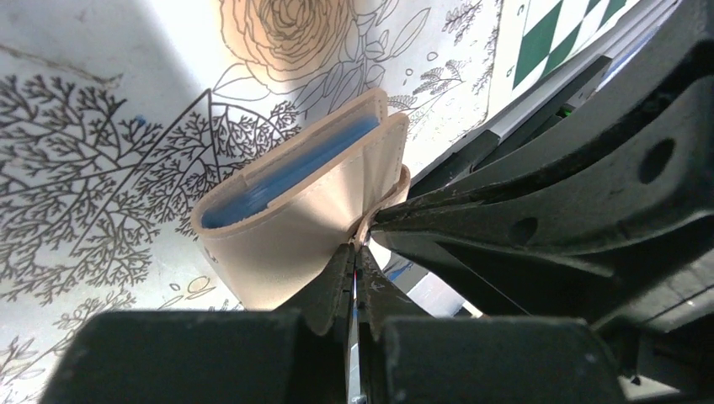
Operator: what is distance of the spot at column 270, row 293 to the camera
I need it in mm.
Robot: 130 mm.
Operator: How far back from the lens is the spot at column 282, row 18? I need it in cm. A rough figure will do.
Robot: 9 cm.
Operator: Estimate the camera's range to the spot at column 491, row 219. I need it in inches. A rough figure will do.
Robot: 4 in.
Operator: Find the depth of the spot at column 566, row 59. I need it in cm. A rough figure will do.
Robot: 26 cm.
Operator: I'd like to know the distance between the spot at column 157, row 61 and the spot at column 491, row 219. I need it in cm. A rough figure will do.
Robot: 9 cm.
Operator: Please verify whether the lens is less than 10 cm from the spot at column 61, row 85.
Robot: Yes.
